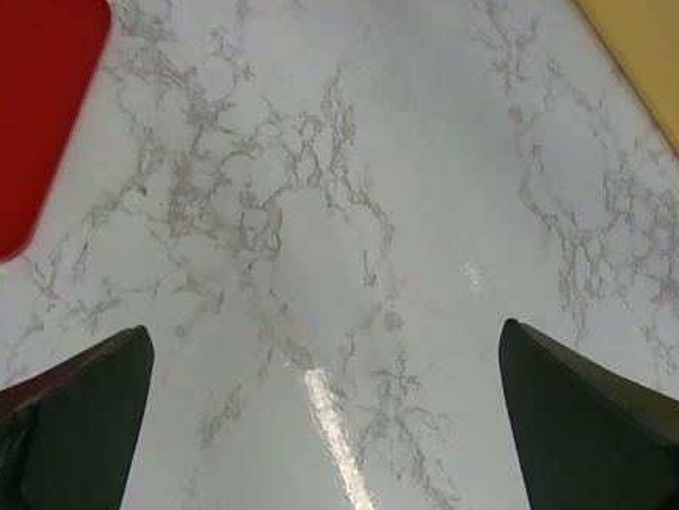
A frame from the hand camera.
Could you estimate how far the point at (662,335) is from the camera? Roughly is fine. Write numbers in words. -> forty-seven centimetres
How far back from the lens is the point at (177,44)? Roughly is fine. Write numbers in words. -> forty centimetres
i need the depth for the point at (577,207)
Roughly is fine. Write numbers in words. -> forty-seven centimetres
Estimate the true distance between the point at (577,207) and the point at (432,311). Roughly is fine. Write numbers in words. -> fifteen centimetres
Compute the depth of the point at (566,88) in camera coordinates. Roughly is fine. Write numbers in words. -> forty-nine centimetres
What's the range from the camera to the point at (455,424)? Roughly is fine. Write numbers in words. -> forty centimetres
Using depth, how far is the point at (618,410) from the point at (455,424)? Roughly is fine. Write numbers in words. -> thirty-two centimetres
